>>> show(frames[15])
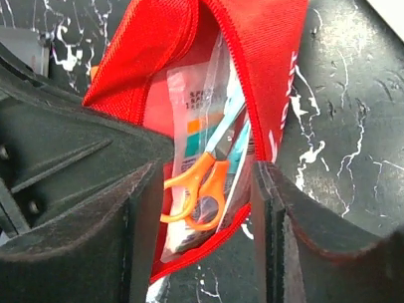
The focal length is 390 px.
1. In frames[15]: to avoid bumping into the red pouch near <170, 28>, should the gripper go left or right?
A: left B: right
B
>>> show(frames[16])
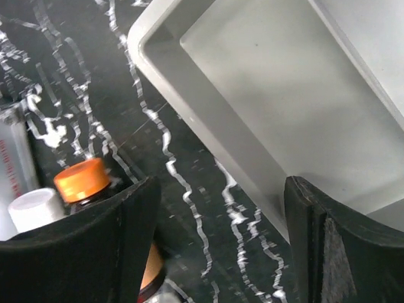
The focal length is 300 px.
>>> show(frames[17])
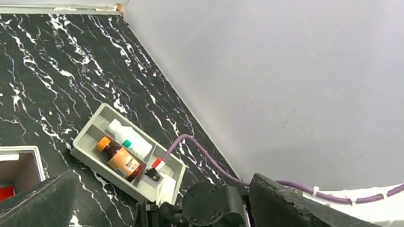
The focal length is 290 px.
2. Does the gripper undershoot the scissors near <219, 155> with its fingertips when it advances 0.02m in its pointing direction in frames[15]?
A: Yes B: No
A
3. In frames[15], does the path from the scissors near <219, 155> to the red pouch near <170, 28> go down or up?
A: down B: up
B
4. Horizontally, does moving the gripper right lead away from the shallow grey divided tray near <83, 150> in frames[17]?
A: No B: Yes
B
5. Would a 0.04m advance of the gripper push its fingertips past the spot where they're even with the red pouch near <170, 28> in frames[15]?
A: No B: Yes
A
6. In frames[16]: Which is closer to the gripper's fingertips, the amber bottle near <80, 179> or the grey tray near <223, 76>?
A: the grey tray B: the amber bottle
A
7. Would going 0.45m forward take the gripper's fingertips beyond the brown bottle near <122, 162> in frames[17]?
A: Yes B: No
A
